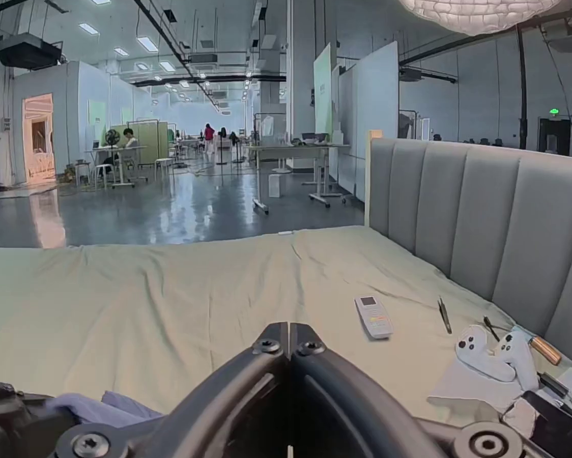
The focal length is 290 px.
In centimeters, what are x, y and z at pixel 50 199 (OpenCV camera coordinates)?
(-427.3, -43.4, 410.2)

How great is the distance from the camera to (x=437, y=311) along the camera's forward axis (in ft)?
1.854

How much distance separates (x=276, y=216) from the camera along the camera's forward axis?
311.1 cm

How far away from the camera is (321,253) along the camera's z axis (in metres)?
0.897

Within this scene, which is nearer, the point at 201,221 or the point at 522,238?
the point at 522,238

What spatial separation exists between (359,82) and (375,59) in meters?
0.494

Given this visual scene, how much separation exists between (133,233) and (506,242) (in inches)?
115.06

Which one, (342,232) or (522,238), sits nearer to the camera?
(522,238)

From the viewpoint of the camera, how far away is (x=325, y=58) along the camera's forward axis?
3.608m

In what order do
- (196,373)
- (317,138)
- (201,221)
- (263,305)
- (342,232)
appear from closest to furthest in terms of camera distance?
1. (196,373)
2. (263,305)
3. (342,232)
4. (201,221)
5. (317,138)

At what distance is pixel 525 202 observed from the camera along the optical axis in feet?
1.433

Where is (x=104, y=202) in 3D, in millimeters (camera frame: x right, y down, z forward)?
(-2780, -355, 3850)

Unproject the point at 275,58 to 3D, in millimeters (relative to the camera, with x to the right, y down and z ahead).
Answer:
(-299, -4382, 6581)

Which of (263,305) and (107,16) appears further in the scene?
(107,16)

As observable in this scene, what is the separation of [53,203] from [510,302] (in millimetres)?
5519

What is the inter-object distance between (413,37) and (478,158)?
28.052 feet

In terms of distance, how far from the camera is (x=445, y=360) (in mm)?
430

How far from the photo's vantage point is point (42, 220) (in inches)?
118.66

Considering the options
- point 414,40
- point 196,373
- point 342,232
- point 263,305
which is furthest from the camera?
point 414,40

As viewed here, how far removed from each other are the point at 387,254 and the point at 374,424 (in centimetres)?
84.7

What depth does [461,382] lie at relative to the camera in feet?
1.198

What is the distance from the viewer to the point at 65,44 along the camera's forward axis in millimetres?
4688

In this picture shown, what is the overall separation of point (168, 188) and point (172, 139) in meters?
2.413
